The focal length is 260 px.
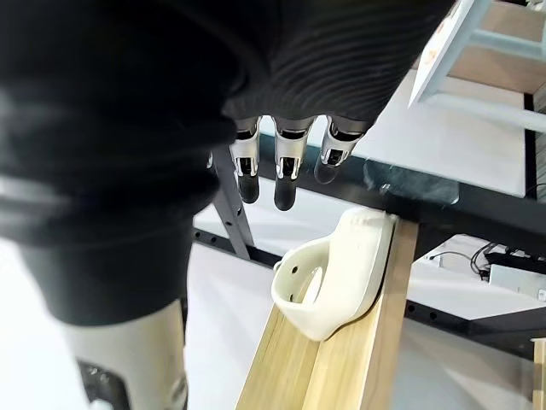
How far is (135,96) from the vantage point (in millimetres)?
39

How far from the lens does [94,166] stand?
1.61 inches

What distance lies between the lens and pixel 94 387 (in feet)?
0.20

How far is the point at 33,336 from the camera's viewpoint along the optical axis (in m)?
0.44

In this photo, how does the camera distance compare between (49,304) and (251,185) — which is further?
(251,185)

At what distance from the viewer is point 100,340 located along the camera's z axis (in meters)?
0.06

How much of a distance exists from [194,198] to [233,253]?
1.388 feet

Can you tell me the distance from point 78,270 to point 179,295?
2.3cm

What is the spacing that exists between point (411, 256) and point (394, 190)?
0.04 m

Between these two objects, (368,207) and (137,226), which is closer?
(137,226)

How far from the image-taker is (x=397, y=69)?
61 mm

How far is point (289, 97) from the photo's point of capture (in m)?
0.07

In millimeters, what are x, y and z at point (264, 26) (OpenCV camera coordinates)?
(0, -31, 43)

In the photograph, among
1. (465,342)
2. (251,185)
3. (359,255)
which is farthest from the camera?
(465,342)

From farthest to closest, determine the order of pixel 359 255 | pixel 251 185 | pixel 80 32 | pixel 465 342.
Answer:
pixel 465 342
pixel 359 255
pixel 251 185
pixel 80 32

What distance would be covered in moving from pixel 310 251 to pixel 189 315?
0.881 feet

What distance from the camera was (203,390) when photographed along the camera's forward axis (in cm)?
39.7

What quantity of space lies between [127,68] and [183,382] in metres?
0.08

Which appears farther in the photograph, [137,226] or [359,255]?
[359,255]

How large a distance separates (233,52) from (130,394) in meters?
0.08

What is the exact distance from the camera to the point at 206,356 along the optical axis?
416 millimetres

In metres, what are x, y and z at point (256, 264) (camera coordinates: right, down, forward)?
(-0.019, 0.088, 0.471)

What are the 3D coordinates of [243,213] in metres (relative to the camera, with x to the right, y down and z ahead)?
(-0.028, -0.004, 0.317)
